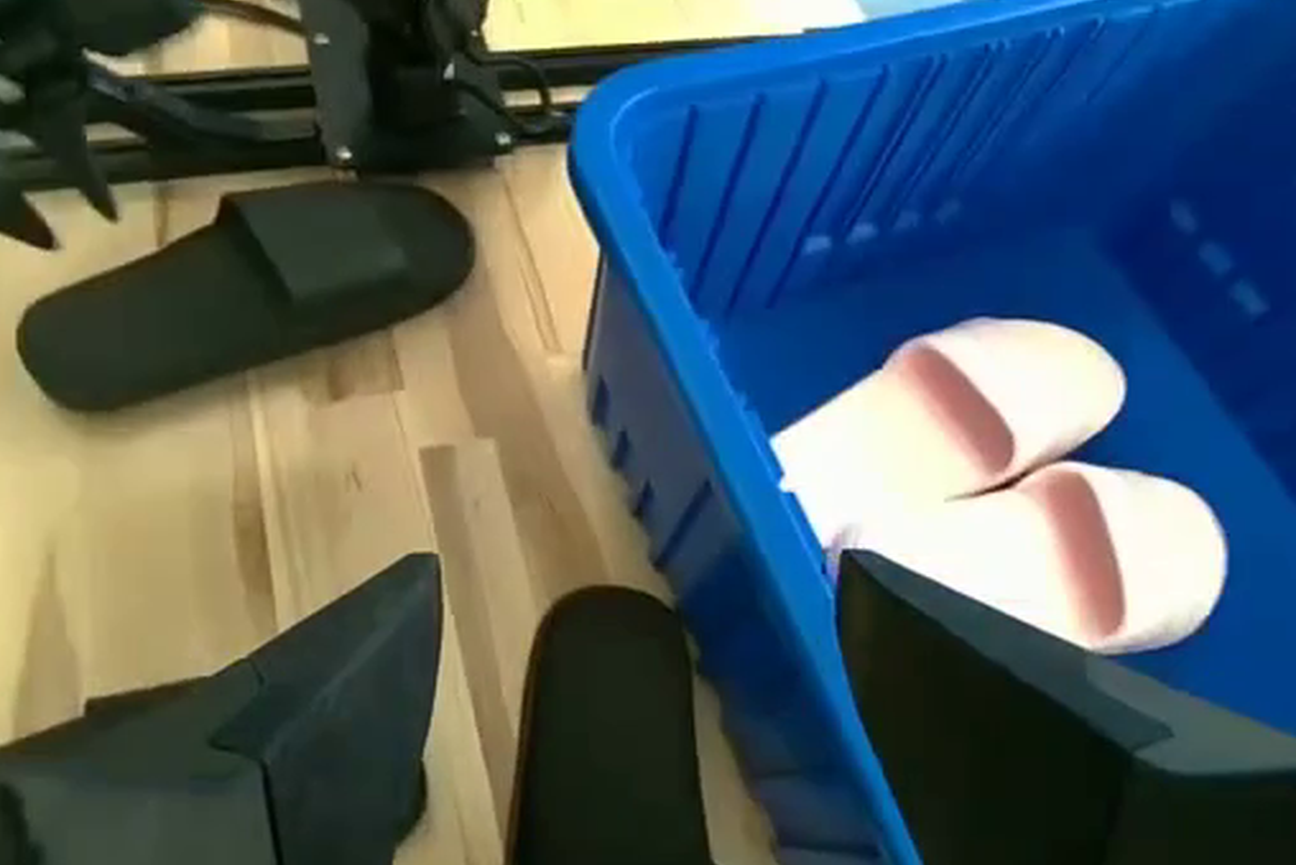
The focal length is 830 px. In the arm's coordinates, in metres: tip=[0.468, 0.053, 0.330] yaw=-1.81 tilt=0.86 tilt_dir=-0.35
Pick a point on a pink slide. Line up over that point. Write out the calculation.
Pink slide: at (996, 391)
Spot straight below the gripper: (509, 804)
Gap right in the image: about 0.256 m
Gap up in the image: about 0.208 m
Image right, in the arm's axes = (cos(yaw), sin(yaw)) = (cos(-1.81), sin(-1.81)) = (-0.237, -0.972)
Image up, in the arm's axes = (-sin(yaw), cos(yaw)) = (0.972, -0.237)
Move = gap right * image right + gap up * image up = 0.256 * (-0.237, -0.972) + 0.208 * (0.972, -0.237) = (0.142, -0.298) m
New position = tip + move = (0.468, 0.053) + (0.142, -0.298) = (0.610, -0.245) m
Length of the move = sqrt(0.142^2 + (-0.298)^2) = 0.330 m
Lined up already (within 0.02 m)? 0.330 >= 0.02, so no
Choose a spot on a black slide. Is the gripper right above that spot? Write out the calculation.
Black slide: at (320, 261)
Spot straight below the gripper: (509, 804)
Gap right in the image: about -0.120 m
Gap up in the image: about 0.275 m
Image right, in the arm's axes = (cos(yaw), sin(yaw)) = (cos(-1.81), sin(-1.81)) = (-0.237, -0.972)
Image up, in the arm's axes = (-sin(yaw), cos(yaw)) = (0.972, -0.237)
Move = gap right * image right + gap up * image up = -0.120 * (-0.237, -0.972) + 0.275 * (0.972, -0.237) = (0.296, 0.051) m
New position = tip + move = (0.468, 0.053) + (0.296, 0.051) = (0.764, 0.104) m
Length of the move = sqrt(0.296^2 + 0.051^2) = 0.300 m
Lined up (within 0.02 m)? 0.300 >= 0.02, so no
